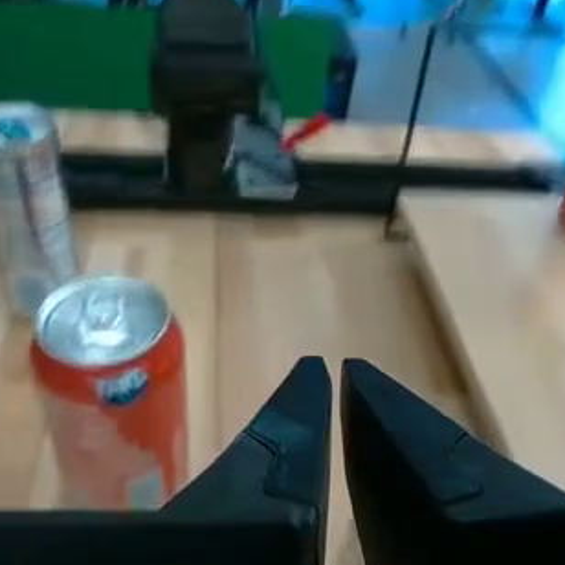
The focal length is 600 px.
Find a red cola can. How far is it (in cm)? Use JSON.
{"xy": [107, 343], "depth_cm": 23.8}
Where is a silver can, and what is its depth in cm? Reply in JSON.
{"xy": [10, 142], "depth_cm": 32.8}
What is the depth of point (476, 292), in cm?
40.4
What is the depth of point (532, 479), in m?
0.064
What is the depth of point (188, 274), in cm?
46.1
